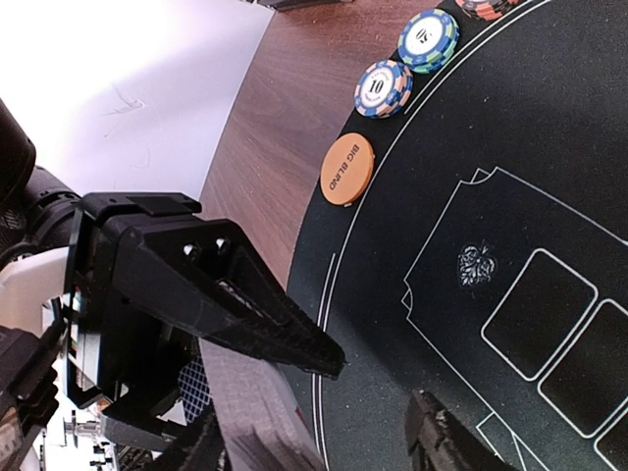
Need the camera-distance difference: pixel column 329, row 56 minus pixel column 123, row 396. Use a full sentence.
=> Behind pixel column 123, row 396, at a greater camera distance, sits pixel column 329, row 56, by 15.2 cm.
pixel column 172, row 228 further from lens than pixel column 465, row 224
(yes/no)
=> No
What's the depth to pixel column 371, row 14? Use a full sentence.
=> Measured from the camera, pixel column 371, row 14 is 22.7 cm away.
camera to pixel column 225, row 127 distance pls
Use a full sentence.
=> The distance between the lens and pixel column 225, row 127 is 46.0 cm.
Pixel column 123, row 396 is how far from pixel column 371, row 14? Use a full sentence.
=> The Euclidean distance from pixel column 371, row 14 to pixel column 123, row 396 measures 29.9 cm.
